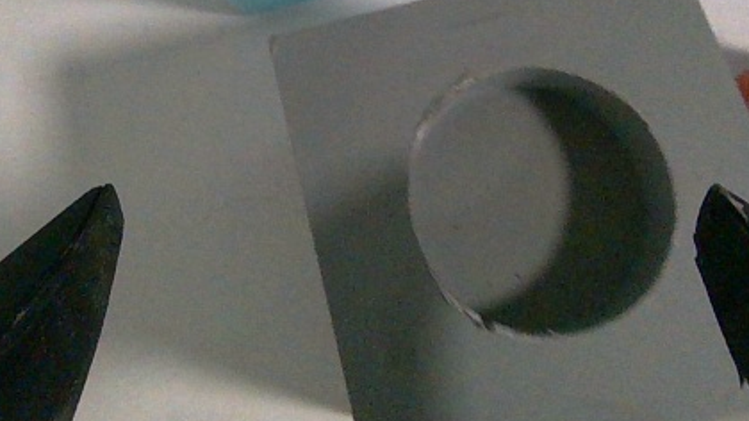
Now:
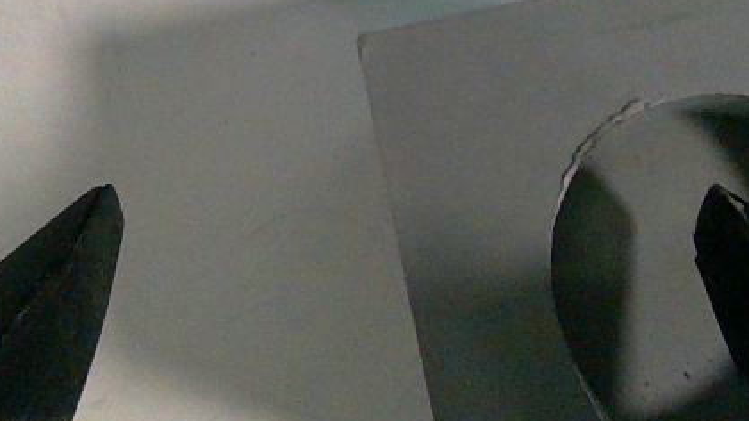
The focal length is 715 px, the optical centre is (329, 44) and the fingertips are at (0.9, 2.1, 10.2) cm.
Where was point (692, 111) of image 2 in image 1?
[512, 82]
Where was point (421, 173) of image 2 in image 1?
[316, 136]
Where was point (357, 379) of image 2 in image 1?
[289, 336]
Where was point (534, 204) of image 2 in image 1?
[396, 153]
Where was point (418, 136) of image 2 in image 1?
[312, 107]
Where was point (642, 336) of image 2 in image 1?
[485, 249]
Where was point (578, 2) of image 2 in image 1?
[427, 7]
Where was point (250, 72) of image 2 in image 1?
[194, 85]
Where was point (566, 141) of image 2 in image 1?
[418, 106]
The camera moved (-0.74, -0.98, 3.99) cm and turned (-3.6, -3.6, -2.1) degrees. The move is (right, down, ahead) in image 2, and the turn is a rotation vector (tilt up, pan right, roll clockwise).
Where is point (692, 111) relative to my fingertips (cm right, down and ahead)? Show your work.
Match in image 1: (512, 82)
Lens distortion: small
Without the rotation = (512, 82) rotated by (3.6, 3.6, 2.1) degrees = (560, 45)
Parallax in x = 560 - 692 = -132 px
Pixels from centre = 560 - 329 = 231 px
Depth = (focal length × move right - pixels from centre × move ahead) / parallax = (715 × (-0.74) - 231 × 3.99) / (-132) = (-529.1 - 921.69) / (-132) = -1450.79 / (-132) = 11.0 cm
Right of the camera = (x - centre x) × depth / focal length = (692 - 329) × 11.0 / 715 = 5.6 cm
Down from the camera = (y - centre y) × depth / focal length = (111 - 44) × 11.0 / 715 = 1.0 cm
From the fingertips = (right, down, depth) - fingertips = (5.6, 1.0, 11.0) - (0.9, 2.1, 10.2) = (4.7, -1.1, 0.8) cm
Between the fingers? maybe
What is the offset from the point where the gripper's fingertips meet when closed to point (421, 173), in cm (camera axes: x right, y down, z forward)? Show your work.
Match in image 1: (316, 136)
Lens distortion: small
Without the rotation = (316, 136) rotated by (3.6, 3.6, 2.1) degrees = (358, 91)
Parallax in y = 91 - 173 = -82 px
Pixels from centre = 91 - 44 = 47 px
Depth = (focal length × move down - pixels from centre × move ahead) / parallax = (715 × (-0.98) - 47 × 3.99) / (-82) = (-700.7 - 187.53) / (-82) = -888.23 / (-82) = 10.8 cm
Right of the camera = (x - centre x) × depth / focal length = (421 - 329) × 10.8 / 715 = 1.4 cm
Down from the camera = (y - centre y) × depth / focal length = (173 - 44) × 10.8 / 715 = 1.9 cm
From the fingertips = (right, down, depth) - fingertips = (1.4, 1.9, 10.8) - (0.9, 2.1, 10.2) = (0.5, -0.2, 0.6) cm
Between the fingers? maybe
